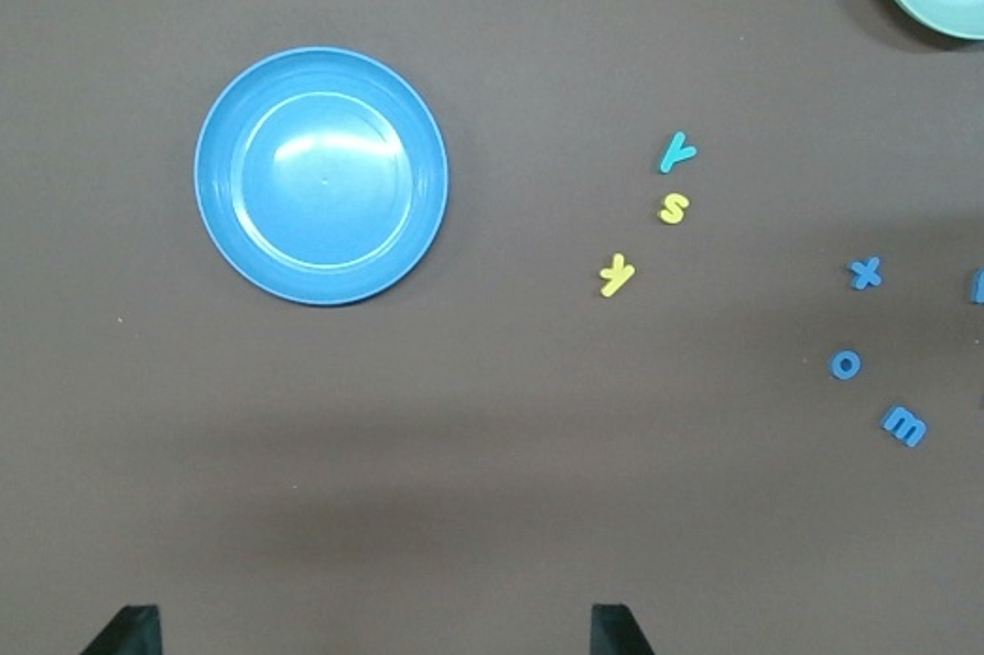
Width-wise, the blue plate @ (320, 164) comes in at 19.9 centimeters.
